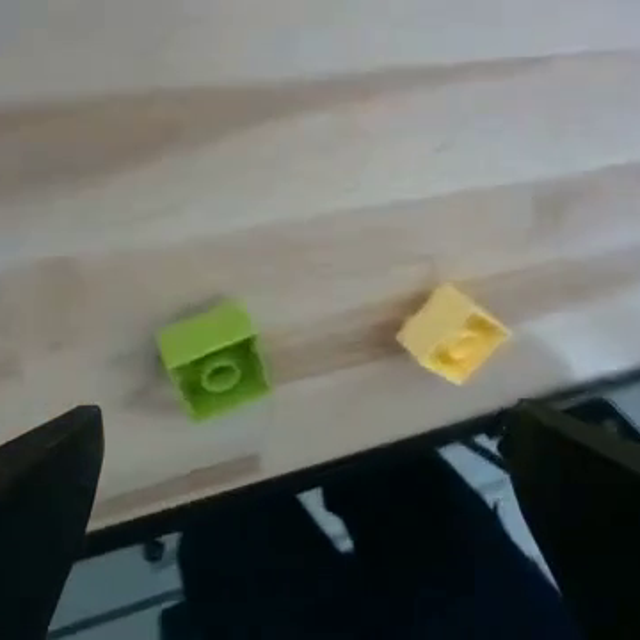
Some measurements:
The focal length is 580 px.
Turn this picture through a full turn: is the green block at pixel <214, 361> then on the left or right of it?
Answer: Left
Which image half, right or left, should the arm drop a lid in so it is on the other side from the yellow block at pixel <452, 335>?
Answer: Left
Pushing the green block at pixel <214, 361> in a straight line until it touches the yellow block at pixel <452, 335>: which way does the green block at pixel <214, 361> travel in the camera's view, right or left?
Answer: Right
